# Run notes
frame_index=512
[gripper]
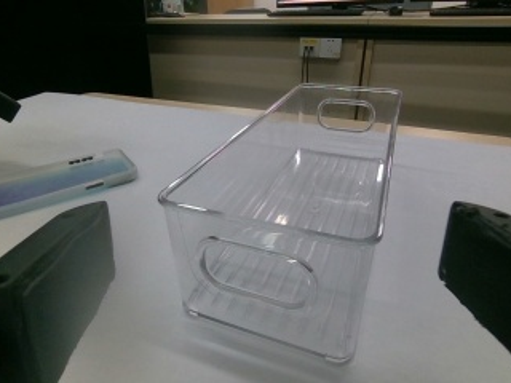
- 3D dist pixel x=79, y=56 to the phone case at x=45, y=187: 963 mm.
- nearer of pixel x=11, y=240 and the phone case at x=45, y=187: Pixel x=11, y=240.
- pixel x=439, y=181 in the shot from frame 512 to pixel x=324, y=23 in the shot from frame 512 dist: 1232 mm.
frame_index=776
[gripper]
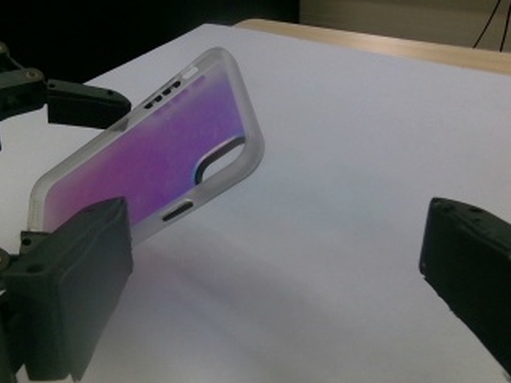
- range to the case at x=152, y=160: 166 mm.
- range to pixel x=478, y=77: 339 mm.
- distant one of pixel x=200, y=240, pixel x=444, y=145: Pixel x=444, y=145.
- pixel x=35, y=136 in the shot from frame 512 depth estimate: 454 mm.
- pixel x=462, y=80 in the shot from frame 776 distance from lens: 338 mm.
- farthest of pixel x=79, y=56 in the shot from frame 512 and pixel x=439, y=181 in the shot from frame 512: Pixel x=79, y=56 in the shot from frame 512.
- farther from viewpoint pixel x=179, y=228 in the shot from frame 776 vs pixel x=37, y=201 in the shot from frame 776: Pixel x=179, y=228 in the shot from frame 776.
